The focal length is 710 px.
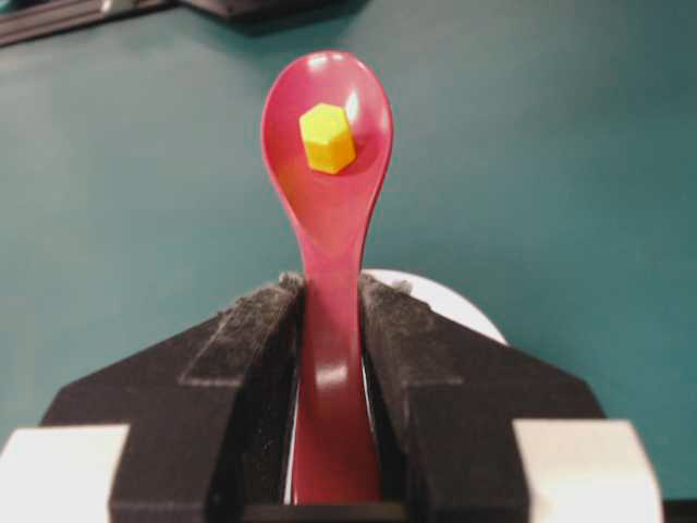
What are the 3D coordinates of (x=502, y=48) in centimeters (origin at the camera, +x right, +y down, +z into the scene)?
(11.8, -16.6, 52.7)

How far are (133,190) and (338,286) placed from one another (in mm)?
376

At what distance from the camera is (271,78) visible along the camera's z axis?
1.768ft

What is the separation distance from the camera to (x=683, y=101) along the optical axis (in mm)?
480

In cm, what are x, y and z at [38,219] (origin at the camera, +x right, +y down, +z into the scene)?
(-21.7, -3.7, 50.2)

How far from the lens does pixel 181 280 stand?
18.07 inches

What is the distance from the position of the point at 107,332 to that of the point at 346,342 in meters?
0.328

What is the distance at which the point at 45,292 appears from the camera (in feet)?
1.538

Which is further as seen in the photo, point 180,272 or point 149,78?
point 149,78

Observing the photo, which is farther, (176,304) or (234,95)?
(234,95)

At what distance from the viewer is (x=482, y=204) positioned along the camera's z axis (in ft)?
1.505

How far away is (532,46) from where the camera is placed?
1.719ft

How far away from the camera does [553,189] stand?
1.500 feet

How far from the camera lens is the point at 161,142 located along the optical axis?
0.523 meters

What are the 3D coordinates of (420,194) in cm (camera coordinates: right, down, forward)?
(5.1, -5.1, 46.9)

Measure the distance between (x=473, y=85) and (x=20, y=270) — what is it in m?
0.342

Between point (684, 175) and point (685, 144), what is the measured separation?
26mm

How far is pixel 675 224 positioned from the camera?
16.95 inches

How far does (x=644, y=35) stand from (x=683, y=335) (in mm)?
242

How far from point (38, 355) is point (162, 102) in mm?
214

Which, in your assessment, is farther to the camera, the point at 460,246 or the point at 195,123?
the point at 195,123
